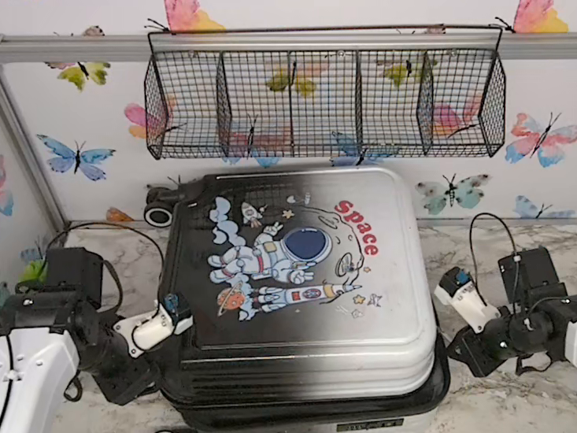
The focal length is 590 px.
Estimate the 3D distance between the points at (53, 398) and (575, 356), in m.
0.524
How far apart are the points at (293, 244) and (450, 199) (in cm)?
47.3
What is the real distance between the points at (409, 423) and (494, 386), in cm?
20.5
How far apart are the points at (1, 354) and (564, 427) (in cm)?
81.7
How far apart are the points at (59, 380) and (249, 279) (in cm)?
35.7
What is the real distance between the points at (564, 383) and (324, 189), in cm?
51.7
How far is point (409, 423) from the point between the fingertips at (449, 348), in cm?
13.3
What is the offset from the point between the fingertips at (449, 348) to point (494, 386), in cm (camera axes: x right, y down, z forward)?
9.3, 7.4, 7.9
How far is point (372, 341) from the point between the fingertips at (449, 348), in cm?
18.4
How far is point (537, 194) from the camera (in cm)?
120.5
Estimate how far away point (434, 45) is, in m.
0.969
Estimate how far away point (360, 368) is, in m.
0.781
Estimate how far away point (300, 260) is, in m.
0.872
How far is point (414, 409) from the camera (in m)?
0.854
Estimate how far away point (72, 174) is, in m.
1.171
